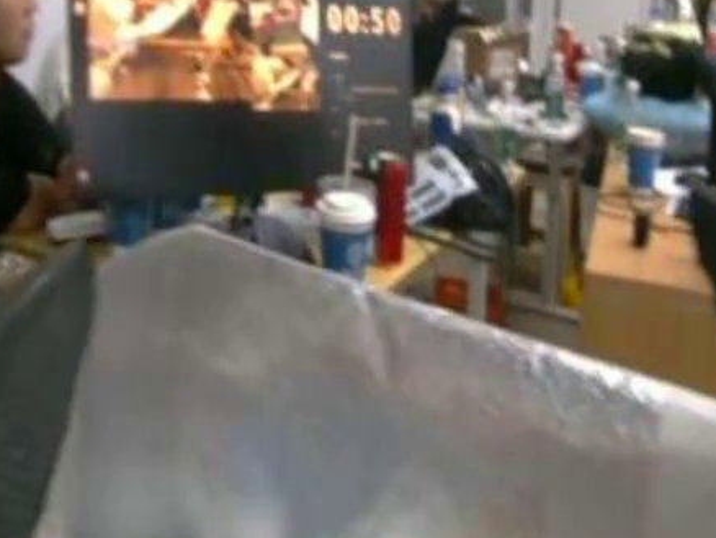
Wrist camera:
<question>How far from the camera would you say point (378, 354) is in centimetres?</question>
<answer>38.5 centimetres</answer>
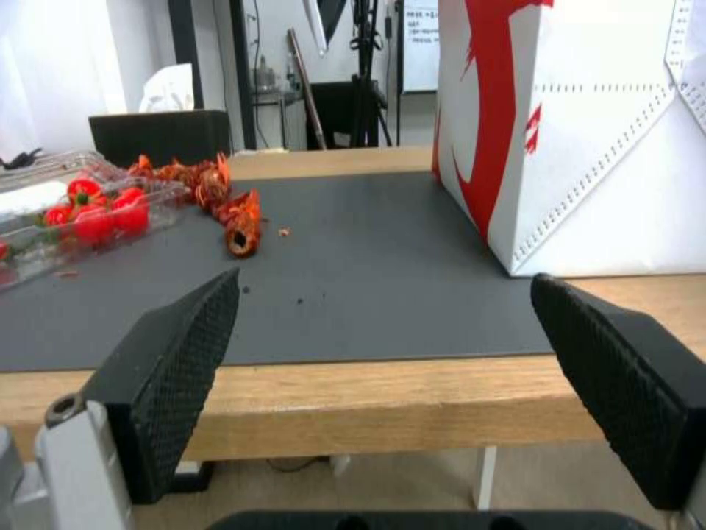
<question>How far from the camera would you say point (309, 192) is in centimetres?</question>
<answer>47.4 centimetres</answer>
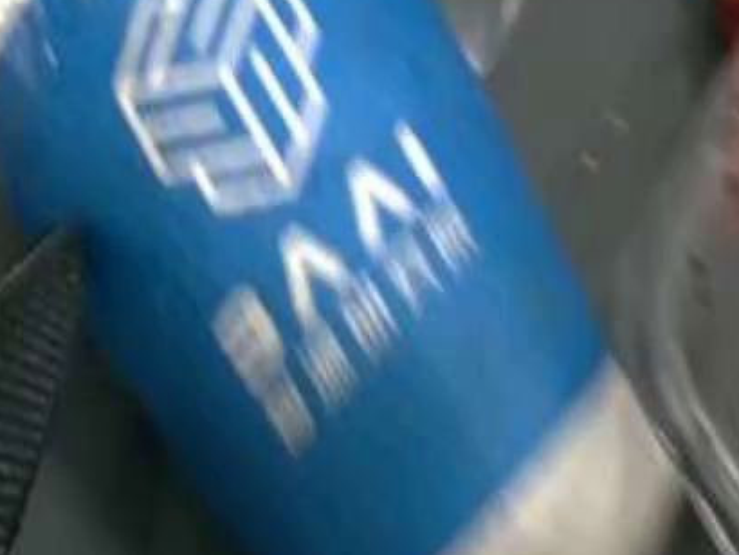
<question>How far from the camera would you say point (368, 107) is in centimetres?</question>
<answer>11.7 centimetres</answer>
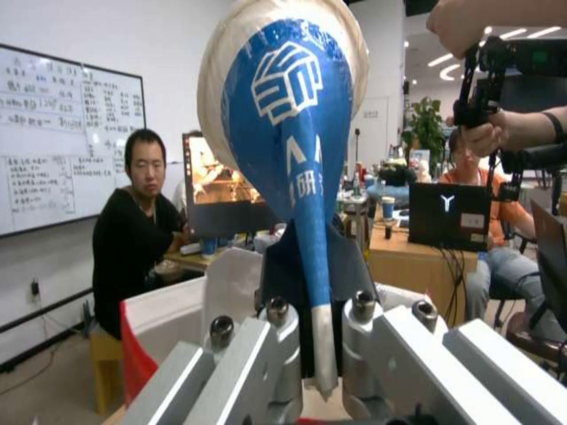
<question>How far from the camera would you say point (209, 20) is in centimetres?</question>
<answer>362.4 centimetres</answer>
